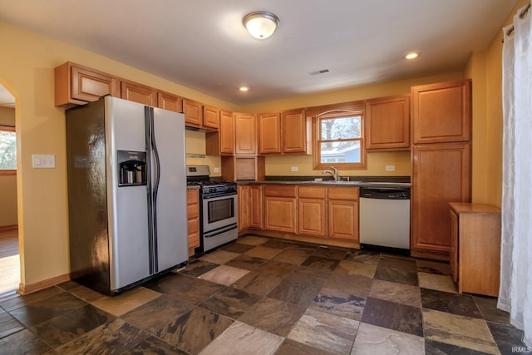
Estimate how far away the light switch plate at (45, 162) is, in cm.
241.8
